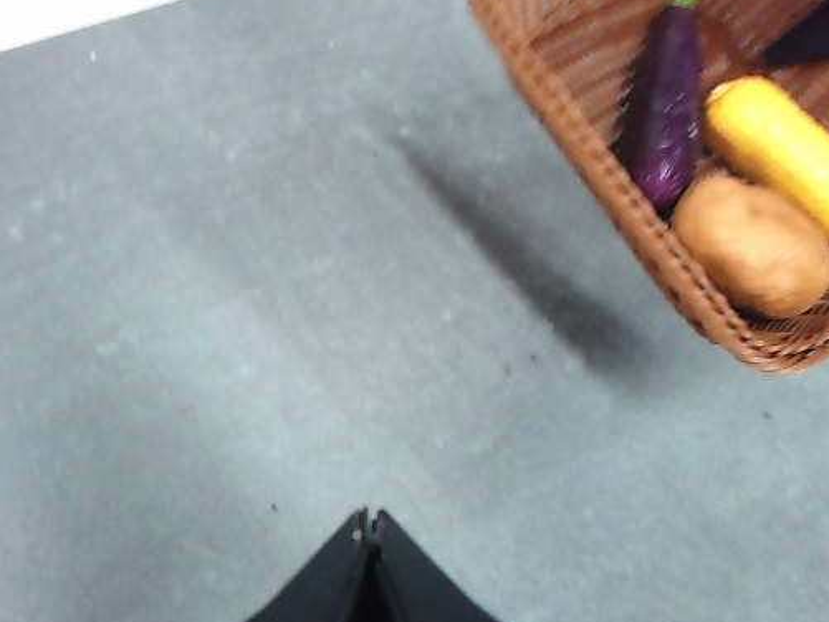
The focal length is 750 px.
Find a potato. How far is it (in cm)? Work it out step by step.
Position in the image: (755, 240)
Endpoints: (687, 192), (817, 299)
Span in pixels = sqrt((817 - 687)^2 + (299 - 192)^2) = 168 px
Actual span: about 8.1 cm
Distance = focal length * actual span / span in pixels = 750 * 8.1 / 168 = 36.2 cm
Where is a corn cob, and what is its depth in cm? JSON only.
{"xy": [796, 159], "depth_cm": 37.5}
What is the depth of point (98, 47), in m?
0.711
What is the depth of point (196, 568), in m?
0.442
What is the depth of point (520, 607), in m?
0.441
